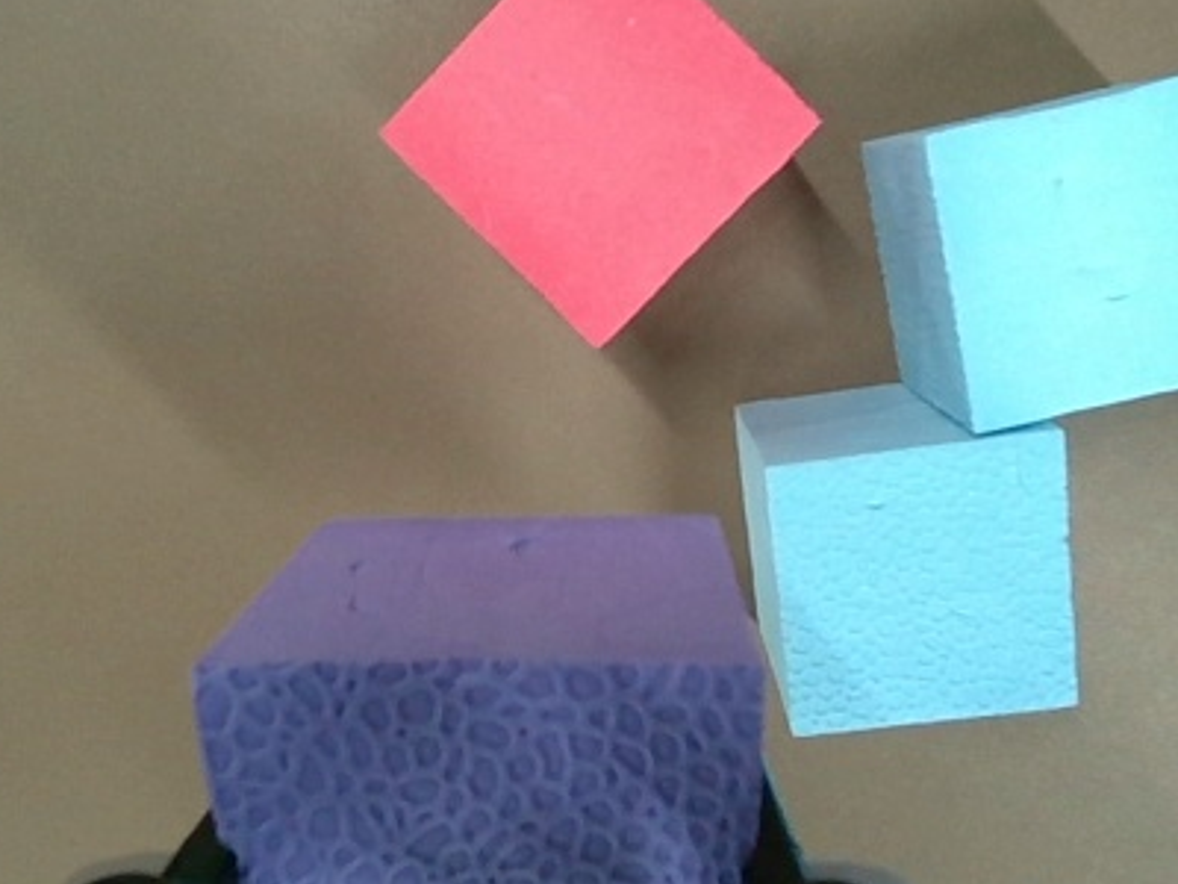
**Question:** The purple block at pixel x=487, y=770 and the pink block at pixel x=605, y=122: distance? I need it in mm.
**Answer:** 134 millimeters

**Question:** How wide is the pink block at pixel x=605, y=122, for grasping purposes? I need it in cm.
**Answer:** 6.0 centimeters

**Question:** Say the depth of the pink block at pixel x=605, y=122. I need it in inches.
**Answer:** 8.6 inches

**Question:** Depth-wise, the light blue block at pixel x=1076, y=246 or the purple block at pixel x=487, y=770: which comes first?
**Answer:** The purple block

